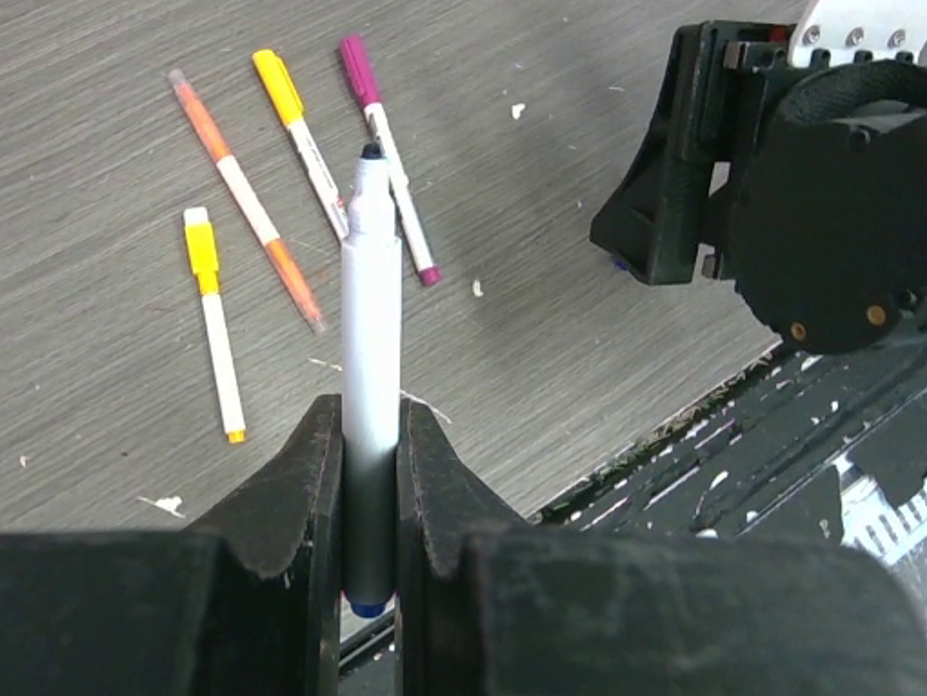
Query: Treating the image as a 2D array with row 0 at the bottom, is the white pen seen at (371, 248) in a lower-numbered row than the yellow cap seen at (271, 69)?
Result: Yes.
Query: Treated as a south-up map, would the yellow cap seen at (271, 69) lie to the south of the white pen seen at (371, 248)?
Result: Yes.
Query: If a background remover erased everything farther away than the nearer of the magenta cap seen at (360, 73) and the white pen seen at (371, 248), would the magenta cap seen at (360, 73) survive?
Result: No.
